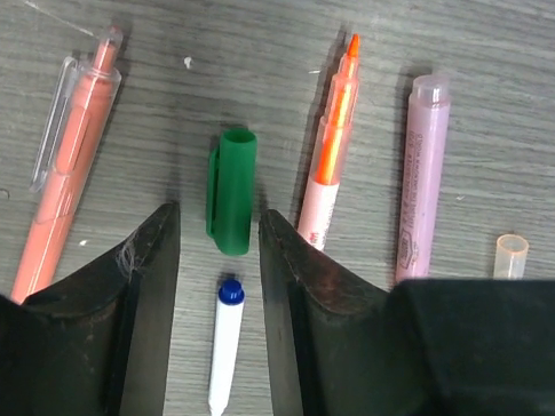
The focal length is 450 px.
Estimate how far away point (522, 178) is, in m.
0.15
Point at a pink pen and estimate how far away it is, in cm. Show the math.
Position in the image: (428, 100)
Opposite edges: (404, 177), (439, 179)
Size in the image = sqrt((439 - 404)**2 + (179 - 177)**2) = 35 px
Actual size ~ 1.0 cm
Depth = focal length * actual size / size in the image = 450 * 1.0 / 35 = 12.9 cm
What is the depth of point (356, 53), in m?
0.12
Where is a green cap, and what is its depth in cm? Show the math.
Position in the image: (229, 202)
Opposite edges: (207, 190), (253, 192)
Size in the image = sqrt((253 - 207)**2 + (192 - 190)**2) = 46 px
Actual size ~ 1.5 cm
Depth = focal length * actual size / size in the image = 450 * 1.5 / 46 = 14.7 cm
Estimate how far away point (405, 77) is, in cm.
13.2
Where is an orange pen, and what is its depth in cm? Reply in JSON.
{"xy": [87, 88], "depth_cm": 11.6}
